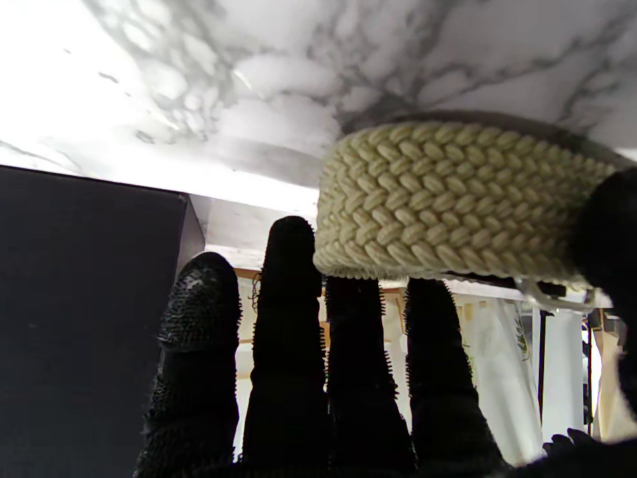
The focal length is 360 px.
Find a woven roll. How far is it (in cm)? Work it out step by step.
Position in the image: (455, 196)
Edges: (320, 196), (581, 206)
Span in the image = √((581 - 320)² + (206 - 196)²) = 261 px
Actual span ≈ 5.9 cm
Depth = focal length · actual span / span in the image = 360 · 5.9 / 261 = 8.1 cm
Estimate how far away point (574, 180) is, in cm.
7.8
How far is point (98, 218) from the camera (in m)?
0.15
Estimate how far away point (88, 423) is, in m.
0.14
